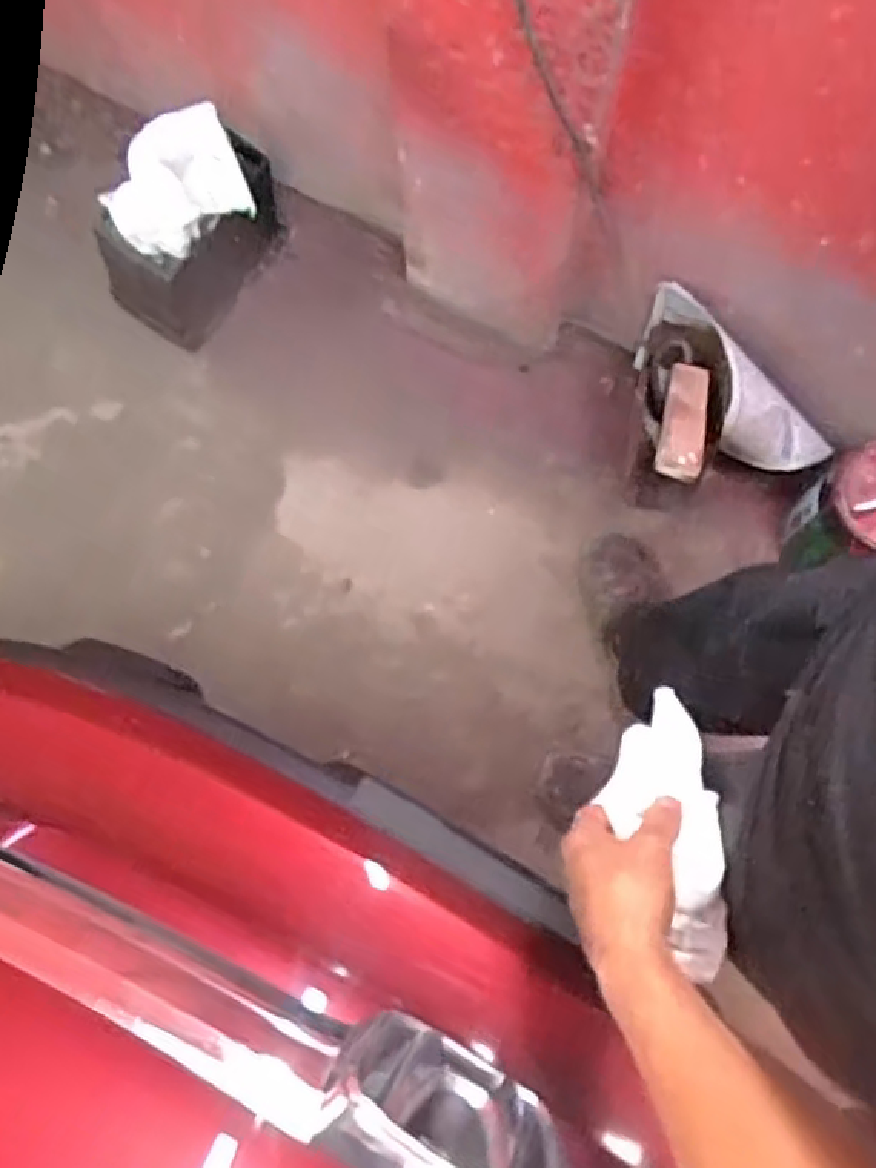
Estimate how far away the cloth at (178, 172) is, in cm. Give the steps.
Edges: (108, 218), (232, 143)
Physical size ≈ 19.3 cm
Size in pixels = √((232 - 108)² + (218 - 143)²) = 145 px
Focal length ≈ 910 px
Depth = focal length × physical size / size in pixels = 910 × 19.3 / 145 = 121.1 cm
